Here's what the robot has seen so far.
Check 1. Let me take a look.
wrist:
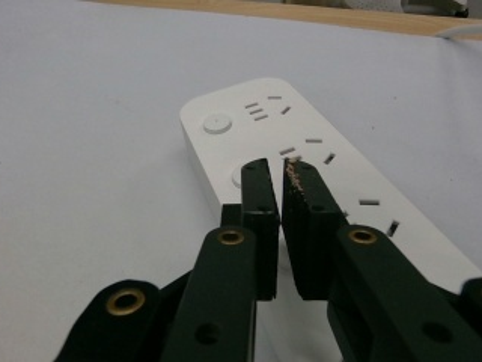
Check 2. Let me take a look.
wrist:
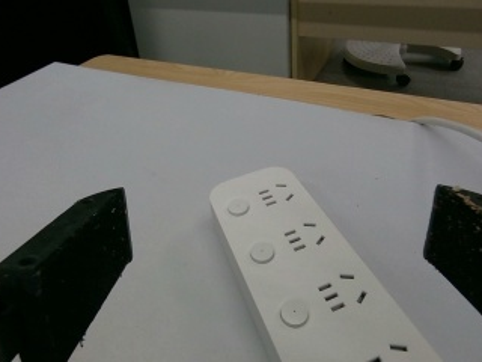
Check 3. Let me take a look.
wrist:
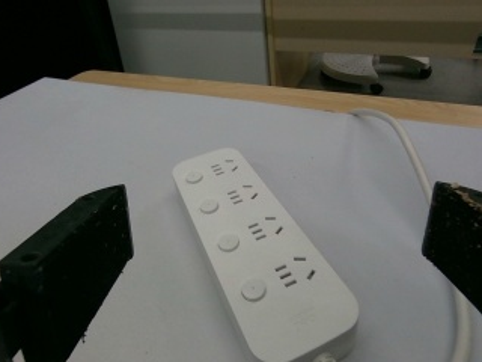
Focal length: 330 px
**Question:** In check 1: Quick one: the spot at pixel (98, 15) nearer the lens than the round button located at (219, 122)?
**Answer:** No

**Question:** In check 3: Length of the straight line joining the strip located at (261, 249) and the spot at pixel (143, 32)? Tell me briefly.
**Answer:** Around 160.9cm.

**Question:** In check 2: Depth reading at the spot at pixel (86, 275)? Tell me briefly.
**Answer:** I'd say 7.2cm.

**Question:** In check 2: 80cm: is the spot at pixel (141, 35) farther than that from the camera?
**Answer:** Yes

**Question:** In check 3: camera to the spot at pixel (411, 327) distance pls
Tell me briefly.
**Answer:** 19.7cm or so.

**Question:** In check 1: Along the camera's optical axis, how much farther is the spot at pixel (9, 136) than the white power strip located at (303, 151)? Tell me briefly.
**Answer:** 9.2cm more distance.

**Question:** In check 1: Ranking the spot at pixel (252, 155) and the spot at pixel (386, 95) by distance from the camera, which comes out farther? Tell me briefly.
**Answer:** The spot at pixel (386, 95) is further away.

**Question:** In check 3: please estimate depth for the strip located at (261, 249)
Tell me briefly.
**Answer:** 22.0cm.

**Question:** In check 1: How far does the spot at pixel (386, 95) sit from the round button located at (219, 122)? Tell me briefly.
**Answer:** My estimate is 12.9cm.

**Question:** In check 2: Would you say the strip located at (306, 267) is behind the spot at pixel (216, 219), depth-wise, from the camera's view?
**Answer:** No

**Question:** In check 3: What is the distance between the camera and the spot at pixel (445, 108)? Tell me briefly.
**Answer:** Maybe 42.5cm.

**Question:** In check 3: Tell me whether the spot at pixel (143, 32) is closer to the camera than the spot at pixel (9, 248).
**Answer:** No

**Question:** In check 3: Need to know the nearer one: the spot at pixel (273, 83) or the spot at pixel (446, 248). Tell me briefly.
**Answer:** Going with the spot at pixel (446, 248).

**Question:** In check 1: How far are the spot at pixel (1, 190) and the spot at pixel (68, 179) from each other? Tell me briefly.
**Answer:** The distance is about 4.2cm.

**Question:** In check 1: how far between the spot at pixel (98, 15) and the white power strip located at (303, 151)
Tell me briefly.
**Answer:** They're about 37.8cm apart.

